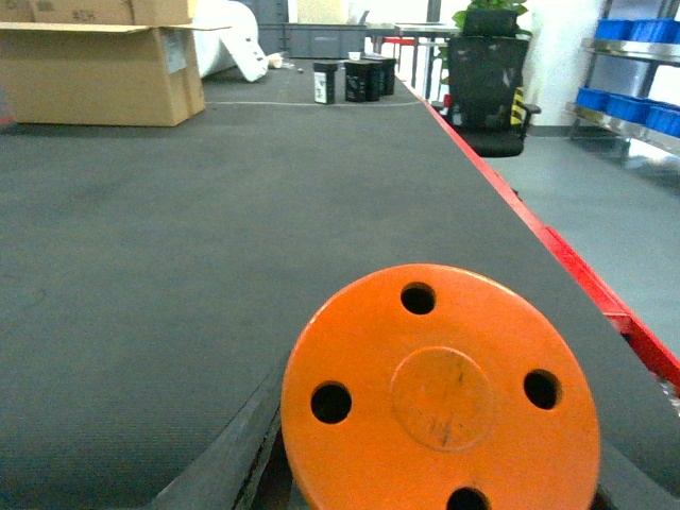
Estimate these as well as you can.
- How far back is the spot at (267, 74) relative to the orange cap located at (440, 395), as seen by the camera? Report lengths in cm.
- Around 209.5cm.
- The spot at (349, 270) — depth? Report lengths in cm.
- Around 55.6cm.
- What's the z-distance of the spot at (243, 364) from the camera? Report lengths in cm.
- Around 40.3cm.
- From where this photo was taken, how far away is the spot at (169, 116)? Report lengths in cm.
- Around 117.1cm.
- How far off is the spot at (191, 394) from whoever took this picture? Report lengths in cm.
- Around 37.3cm.
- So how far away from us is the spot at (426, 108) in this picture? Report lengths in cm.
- Around 145.0cm.
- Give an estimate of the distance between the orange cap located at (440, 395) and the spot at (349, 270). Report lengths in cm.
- Around 49.2cm.
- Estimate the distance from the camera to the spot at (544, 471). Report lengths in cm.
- Around 6.2cm.
